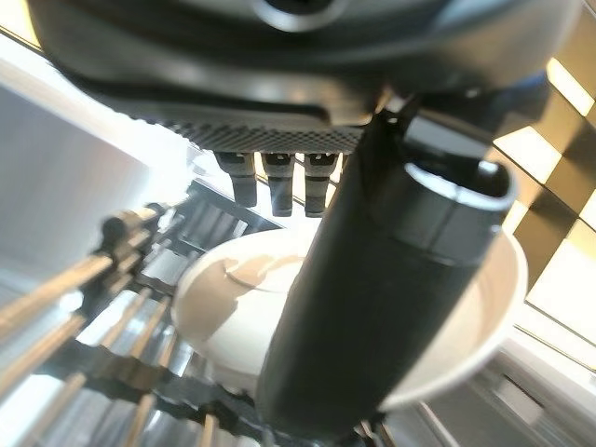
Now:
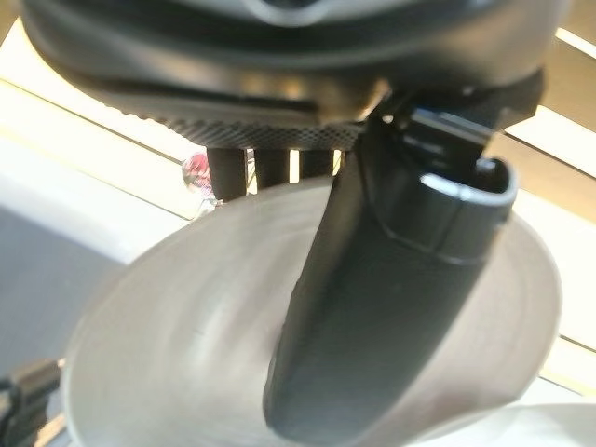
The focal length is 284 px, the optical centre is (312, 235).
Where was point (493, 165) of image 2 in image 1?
on the gripper
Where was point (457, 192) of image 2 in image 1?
on the gripper
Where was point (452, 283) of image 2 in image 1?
on the gripper
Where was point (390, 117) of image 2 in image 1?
on the gripper
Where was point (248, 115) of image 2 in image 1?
on the gripper
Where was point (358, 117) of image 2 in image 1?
on the gripper
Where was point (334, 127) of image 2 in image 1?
on the gripper
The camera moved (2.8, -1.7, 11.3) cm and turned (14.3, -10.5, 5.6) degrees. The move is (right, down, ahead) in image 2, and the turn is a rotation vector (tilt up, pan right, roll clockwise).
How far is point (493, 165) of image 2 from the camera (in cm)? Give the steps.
Same point in image 1: it moves with the camera, so can't triangulate
Depth ≈ 5.6 cm
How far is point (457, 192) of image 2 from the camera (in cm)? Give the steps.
Same point in image 1: it moves with the camera, so can't triangulate
Depth ≈ 5.1 cm
